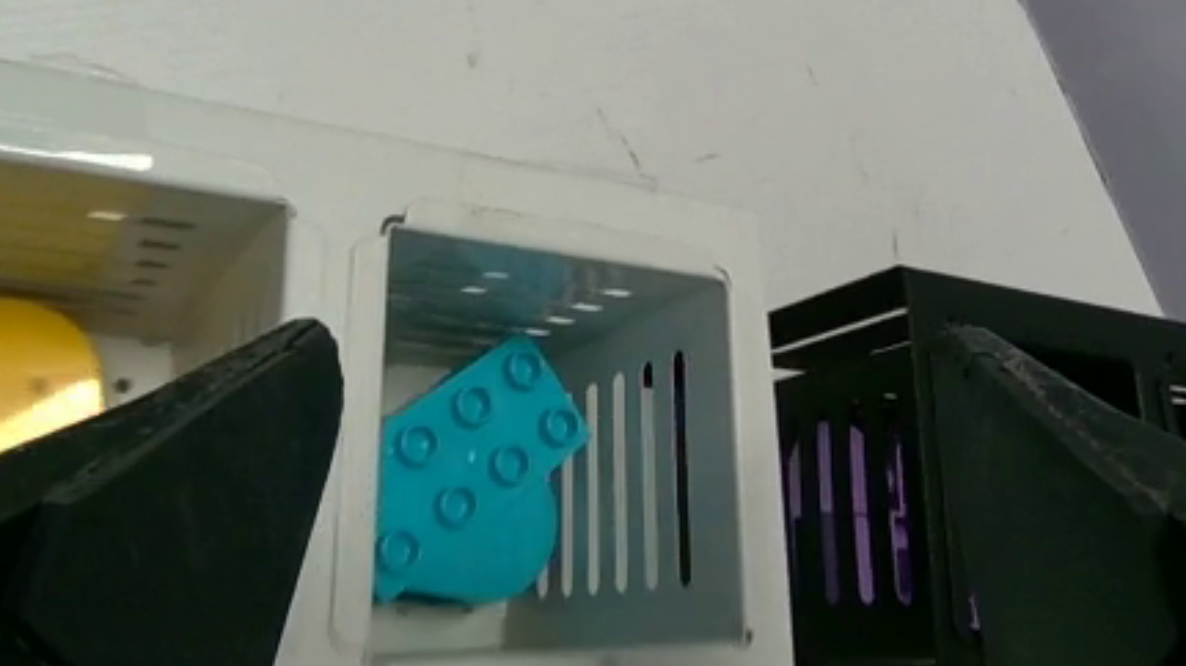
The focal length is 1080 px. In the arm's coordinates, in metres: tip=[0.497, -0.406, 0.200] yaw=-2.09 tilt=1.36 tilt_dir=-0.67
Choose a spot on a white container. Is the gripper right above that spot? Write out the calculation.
White container: pixel (557, 227)
Where the gripper would land: (368, 475)
Offset right in the image: about 0.013 m
Offset up in the image: about 0.041 m
Image right, in the arm's axes = (cos(yaw), sin(yaw)) = (cos(-2.09), sin(-2.09)) = (-0.496, -0.868)
Image up, in the arm's axes = (-sin(yaw), cos(yaw)) = (0.868, -0.496)
Move = offset right * image right + offset up * image up = 0.013 * (-0.496, -0.868) + 0.041 * (0.868, -0.496) = (0.029, -0.032) m
New position = tip + move = (0.497, -0.406) + (0.029, -0.032) = (0.526, -0.438) m
Distance to move = sqrt(0.029^2 + (-0.032)^2) = 0.043 m
Lined up (within 0.02 m)? 0.043 >= 0.02, so no
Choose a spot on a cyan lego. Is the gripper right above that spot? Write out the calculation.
Cyan lego: pixel (466, 471)
Where the gripper would land: (368, 475)
Offset right in the image: about 0.021 m
Offset up in the image: about 0.003 m
Image right, in the arm's axes = (cos(yaw), sin(yaw)) = (cos(-2.09), sin(-2.09)) = (-0.496, -0.868)
Image up, in the arm's axes = (-sin(yaw), cos(yaw)) = (0.868, -0.496)
Move = offset right * image right + offset up * image up = 0.021 * (-0.496, -0.868) + 0.003 * (0.868, -0.496) = (-0.008, -0.020) m
New position = tip + move = (0.497, -0.406) + (-0.008, -0.020) = (0.489, -0.426) m
Distance to move = sqrt((-0.008)^2 + (-0.020)^2) = 0.022 m
Lined up (within 0.02 m)? 0.022 >= 0.02, so no
